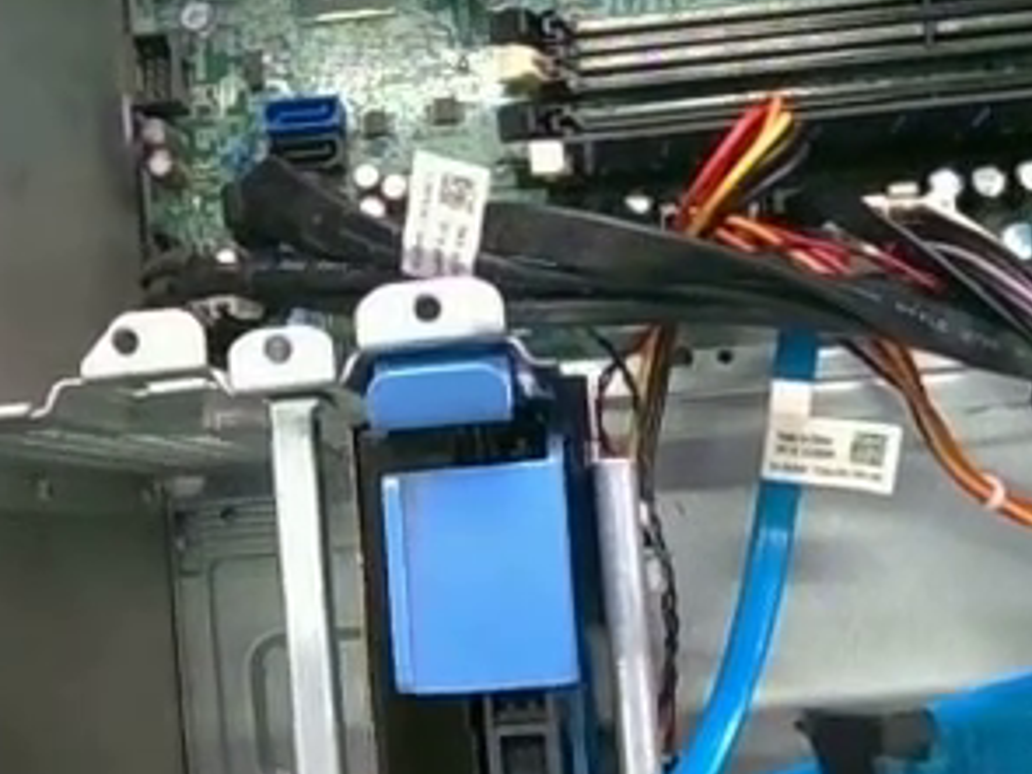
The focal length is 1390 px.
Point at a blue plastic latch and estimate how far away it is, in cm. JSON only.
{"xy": [481, 583], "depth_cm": 16.1}
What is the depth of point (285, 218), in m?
0.25
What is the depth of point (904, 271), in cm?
24.2
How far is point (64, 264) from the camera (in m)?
0.24
